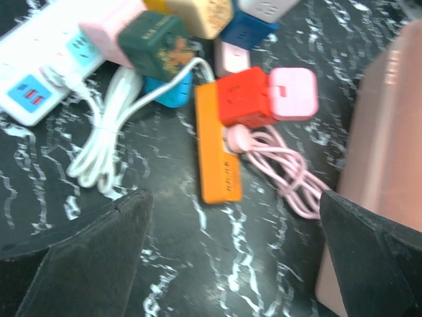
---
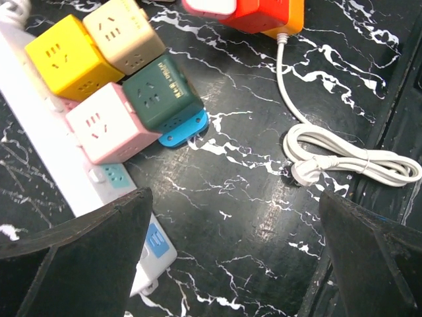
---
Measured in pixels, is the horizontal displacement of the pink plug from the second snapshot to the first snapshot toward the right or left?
right

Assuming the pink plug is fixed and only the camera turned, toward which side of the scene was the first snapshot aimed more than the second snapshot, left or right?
left

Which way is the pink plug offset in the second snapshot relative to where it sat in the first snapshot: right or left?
left

